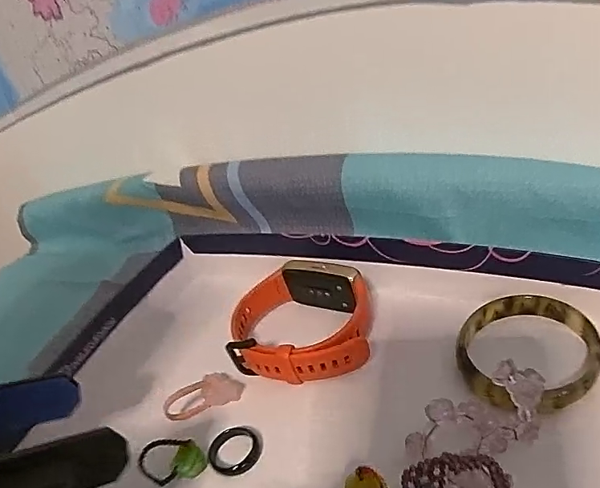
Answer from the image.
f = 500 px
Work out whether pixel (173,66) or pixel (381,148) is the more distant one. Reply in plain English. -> Pixel (173,66), I'd say.
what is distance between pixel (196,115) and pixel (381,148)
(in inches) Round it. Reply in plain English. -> Somewhere around 6 inches.
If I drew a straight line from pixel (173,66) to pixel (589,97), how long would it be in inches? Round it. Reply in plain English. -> Straight line: 11 inches.
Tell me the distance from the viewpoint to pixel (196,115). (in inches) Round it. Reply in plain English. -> Approximately 14 inches.
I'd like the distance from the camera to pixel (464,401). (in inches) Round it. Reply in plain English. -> Its depth is about 7 inches.
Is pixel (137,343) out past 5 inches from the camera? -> Yes
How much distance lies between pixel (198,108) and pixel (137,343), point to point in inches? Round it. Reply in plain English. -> Best guess: 7 inches.
